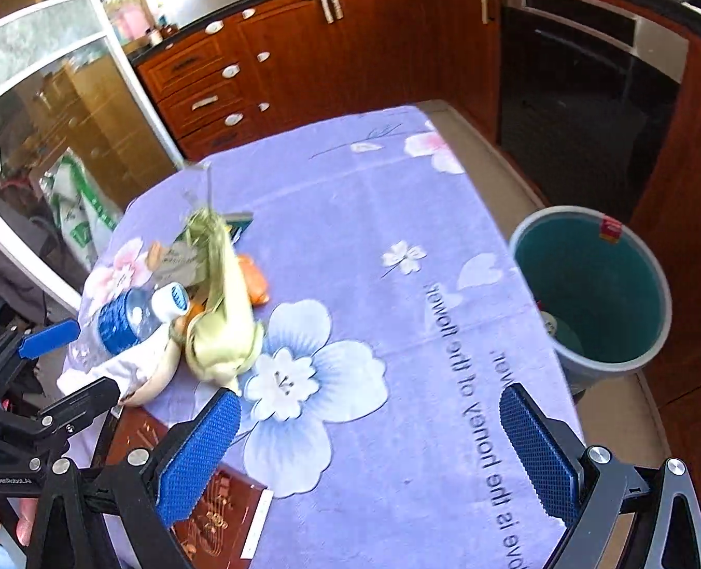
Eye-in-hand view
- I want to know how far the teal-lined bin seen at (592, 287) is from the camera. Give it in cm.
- Maybe 39.2 centimeters.
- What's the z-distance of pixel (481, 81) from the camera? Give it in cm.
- Maybe 87.6 centimeters.
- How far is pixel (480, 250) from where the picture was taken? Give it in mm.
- Maybe 278 millimeters.
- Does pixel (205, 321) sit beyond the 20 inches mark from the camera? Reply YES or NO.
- NO.
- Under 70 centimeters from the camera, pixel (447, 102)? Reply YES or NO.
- NO.
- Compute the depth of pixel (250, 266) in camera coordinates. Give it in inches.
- About 11.7 inches from the camera.
